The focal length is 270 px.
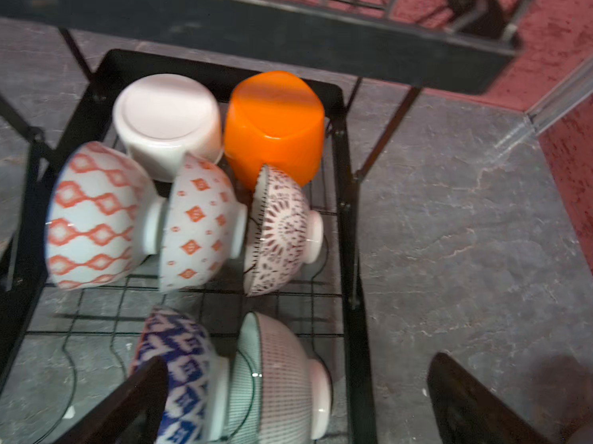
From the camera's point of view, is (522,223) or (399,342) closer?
(399,342)

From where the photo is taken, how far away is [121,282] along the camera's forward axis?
26.9 centimetres

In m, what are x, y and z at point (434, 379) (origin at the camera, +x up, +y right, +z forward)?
(-0.049, 0.046, 0.090)

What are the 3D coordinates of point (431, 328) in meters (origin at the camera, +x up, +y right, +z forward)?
(-0.113, 0.151, 0.305)

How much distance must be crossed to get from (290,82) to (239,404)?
0.894 ft

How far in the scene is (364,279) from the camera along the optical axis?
31.4cm

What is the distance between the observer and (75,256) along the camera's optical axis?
0.182 meters

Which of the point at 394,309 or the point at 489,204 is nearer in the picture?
the point at 394,309

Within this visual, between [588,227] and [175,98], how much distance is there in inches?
25.03

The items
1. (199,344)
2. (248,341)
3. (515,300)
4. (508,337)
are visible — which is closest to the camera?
(199,344)

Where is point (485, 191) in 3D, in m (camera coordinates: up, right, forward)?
(0.043, 0.285, 0.404)

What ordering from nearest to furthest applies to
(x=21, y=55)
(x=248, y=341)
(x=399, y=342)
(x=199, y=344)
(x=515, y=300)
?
1. (x=199, y=344)
2. (x=248, y=341)
3. (x=399, y=342)
4. (x=515, y=300)
5. (x=21, y=55)

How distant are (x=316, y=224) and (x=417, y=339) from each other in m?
0.176

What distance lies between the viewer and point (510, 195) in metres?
0.410

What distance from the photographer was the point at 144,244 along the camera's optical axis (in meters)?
0.218

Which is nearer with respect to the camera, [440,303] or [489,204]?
[440,303]

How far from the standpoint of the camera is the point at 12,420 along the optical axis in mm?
216

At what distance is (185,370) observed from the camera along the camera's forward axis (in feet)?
0.521

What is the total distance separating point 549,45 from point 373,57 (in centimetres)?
54.6

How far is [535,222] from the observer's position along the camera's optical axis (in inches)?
15.56

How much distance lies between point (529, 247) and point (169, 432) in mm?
460

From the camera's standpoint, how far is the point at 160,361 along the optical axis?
9.4 cm

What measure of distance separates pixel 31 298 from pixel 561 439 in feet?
1.697
